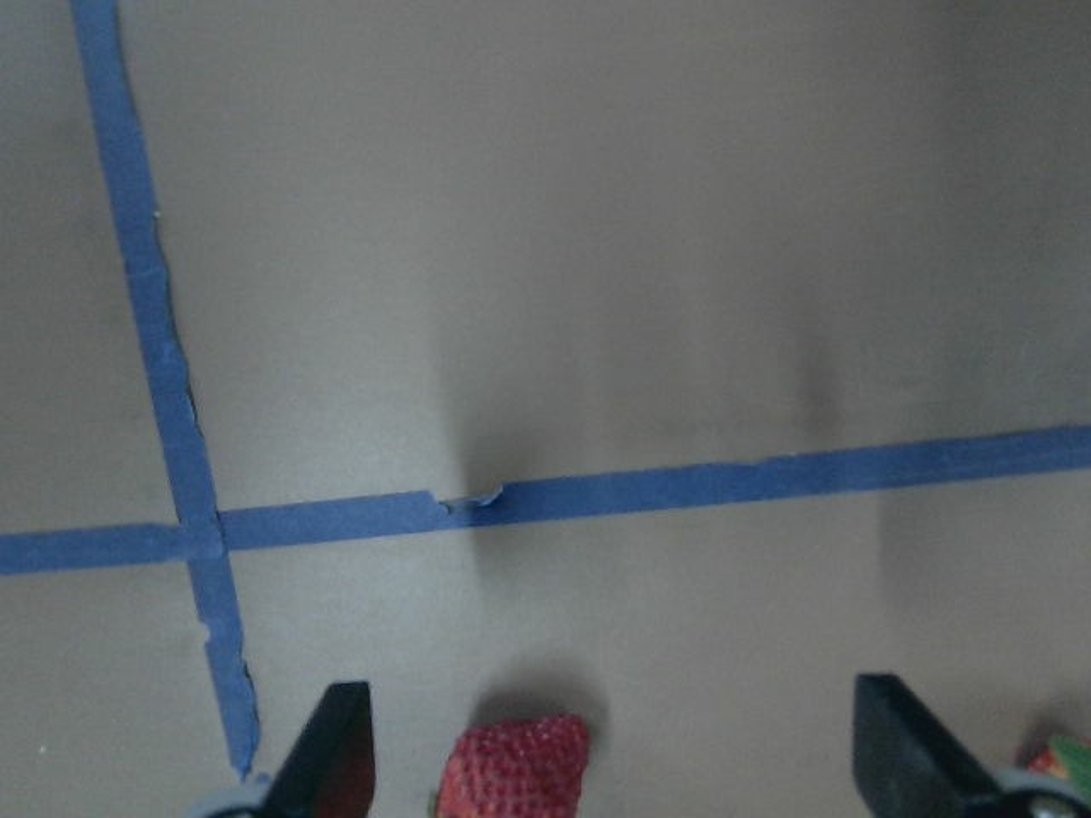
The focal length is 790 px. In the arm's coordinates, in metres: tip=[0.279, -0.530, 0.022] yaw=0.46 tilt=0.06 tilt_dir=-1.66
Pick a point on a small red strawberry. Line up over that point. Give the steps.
Small red strawberry: pixel (508, 767)
Where the gripper would land: (604, 641)
Gap right in the picture ≈ -0.021 m
Gap up in the picture ≈ -0.018 m
Picture right, in the arm's axes = (cos(yaw), sin(yaw)) = (cos(0.46), sin(0.46)) = (0.896, 0.444)
Picture up, in the arm's axes = (-sin(yaw), cos(yaw)) = (-0.444, 0.896)
Move = gap right × picture right + gap up × picture up = -0.021 × (0.896, 0.444) + (-0.018) × (-0.444, 0.896) = (-0.011, -0.025) m
Target = tip + move = (0.279, -0.530) + (-0.011, -0.025) = (0.268, -0.555) m
Distance to move = √((-0.011)² + (-0.025)²) = 0.027 m
Lined up to begin with (within 0.02 m)? 0.027 ≥ 0.02, so no
